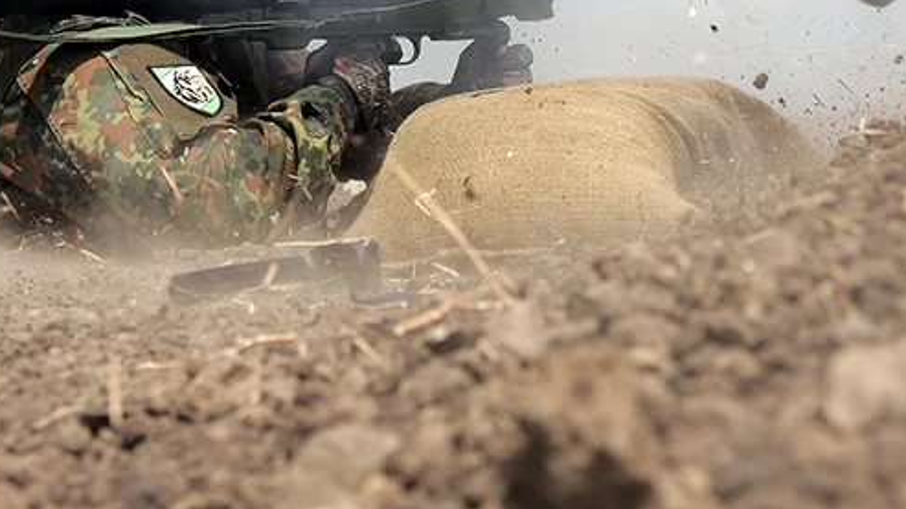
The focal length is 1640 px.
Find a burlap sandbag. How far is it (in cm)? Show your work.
Position in the image: (572, 162)
Edges: (366, 199), (796, 133)
Apparent span = sqrt((796 - 366)^2 + (199 - 133)^2) = 435 px
Physical span ≈ 47.9 cm
Depth = focal length * physical span / apparent span = 1640 * 47.9 / 435 = 180.6 cm
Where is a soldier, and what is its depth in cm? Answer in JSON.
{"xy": [127, 94], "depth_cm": 190.0}
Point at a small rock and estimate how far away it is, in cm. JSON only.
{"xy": [881, 383], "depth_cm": 89.0}
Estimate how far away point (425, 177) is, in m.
1.828
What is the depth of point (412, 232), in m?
1.779
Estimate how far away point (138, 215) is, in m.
1.888
